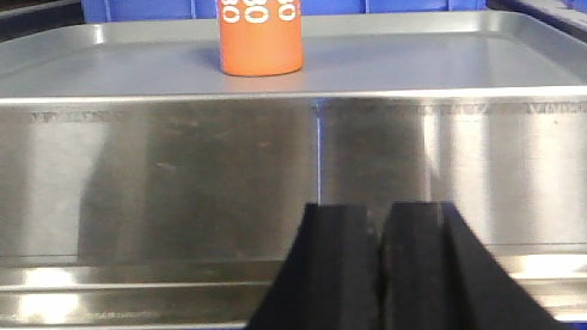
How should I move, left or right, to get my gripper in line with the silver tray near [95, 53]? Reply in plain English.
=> Relative to the gripper, the silver tray near [95, 53] is on the left.
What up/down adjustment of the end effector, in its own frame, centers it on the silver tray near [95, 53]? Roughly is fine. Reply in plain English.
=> The TCP, moving up or down in the gripper frame to center on the silver tray near [95, 53], needs to go 62 millimeters down.
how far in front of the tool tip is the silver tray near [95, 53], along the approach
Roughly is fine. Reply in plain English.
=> For the fingertips to be even with the silver tray near [95, 53], the arm must advance 301 millimeters.
